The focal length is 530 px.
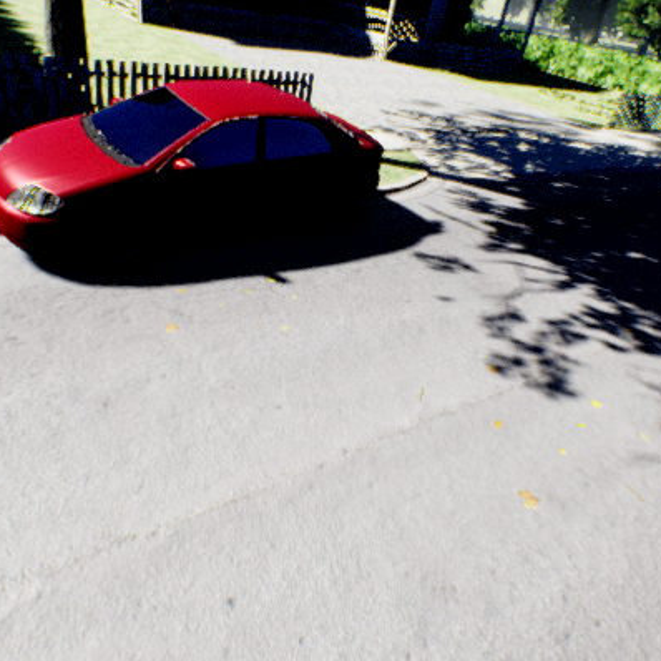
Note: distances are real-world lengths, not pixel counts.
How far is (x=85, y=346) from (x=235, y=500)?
6.71ft

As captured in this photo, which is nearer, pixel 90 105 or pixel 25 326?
pixel 25 326

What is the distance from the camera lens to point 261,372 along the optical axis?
474 centimetres

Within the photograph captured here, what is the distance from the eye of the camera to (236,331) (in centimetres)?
517

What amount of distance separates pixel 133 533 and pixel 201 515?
41 cm

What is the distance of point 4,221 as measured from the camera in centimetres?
522

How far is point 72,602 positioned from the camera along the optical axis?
3003 millimetres

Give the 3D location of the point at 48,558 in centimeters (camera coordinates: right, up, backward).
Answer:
(-160, -127, -316)

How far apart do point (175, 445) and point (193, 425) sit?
225 millimetres

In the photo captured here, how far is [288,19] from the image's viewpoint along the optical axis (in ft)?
84.0

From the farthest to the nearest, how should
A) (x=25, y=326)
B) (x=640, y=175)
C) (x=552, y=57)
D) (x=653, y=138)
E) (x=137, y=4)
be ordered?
1. (x=552, y=57)
2. (x=137, y=4)
3. (x=653, y=138)
4. (x=640, y=175)
5. (x=25, y=326)

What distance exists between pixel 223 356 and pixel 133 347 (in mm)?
786

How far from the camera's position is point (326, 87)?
1650 cm

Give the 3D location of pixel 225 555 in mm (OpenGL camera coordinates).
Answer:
(-634, -1329, -3355)

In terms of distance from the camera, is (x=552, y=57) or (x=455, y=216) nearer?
(x=455, y=216)

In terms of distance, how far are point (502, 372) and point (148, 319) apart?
11.4 ft

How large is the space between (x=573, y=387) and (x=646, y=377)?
39.1 inches

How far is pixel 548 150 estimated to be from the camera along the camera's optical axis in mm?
13530

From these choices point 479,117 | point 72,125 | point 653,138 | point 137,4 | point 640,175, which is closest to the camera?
point 72,125

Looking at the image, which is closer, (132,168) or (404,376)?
(404,376)

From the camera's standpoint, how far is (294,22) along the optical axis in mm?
25911

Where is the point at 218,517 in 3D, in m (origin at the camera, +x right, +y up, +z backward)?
(-0.72, -1.17, -3.55)

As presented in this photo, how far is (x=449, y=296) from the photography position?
6409 mm
